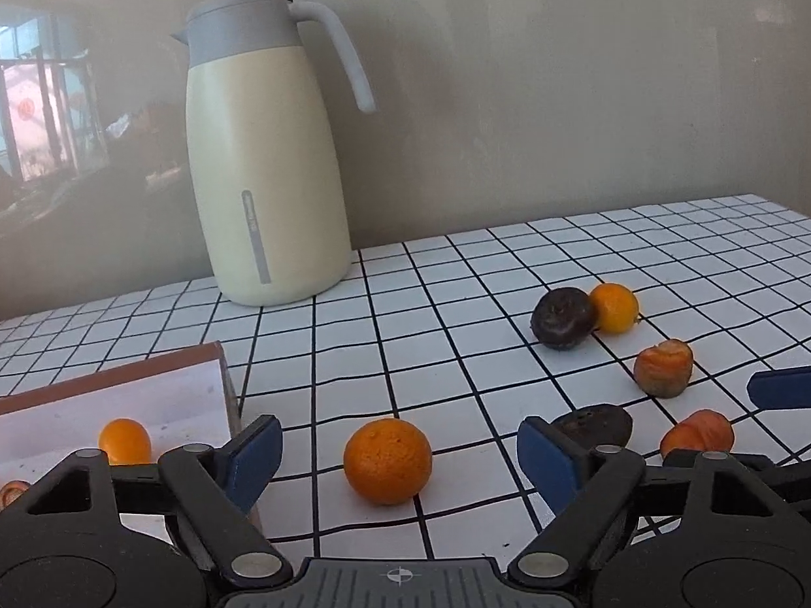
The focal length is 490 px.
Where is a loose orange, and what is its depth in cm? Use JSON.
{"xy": [387, 469], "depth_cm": 19.8}
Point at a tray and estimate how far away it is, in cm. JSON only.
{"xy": [74, 389], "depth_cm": 24.9}
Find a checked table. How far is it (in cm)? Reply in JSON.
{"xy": [466, 313], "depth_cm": 36.9}
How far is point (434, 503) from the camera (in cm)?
21.0
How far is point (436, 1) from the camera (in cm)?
45.4
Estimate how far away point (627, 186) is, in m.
0.569
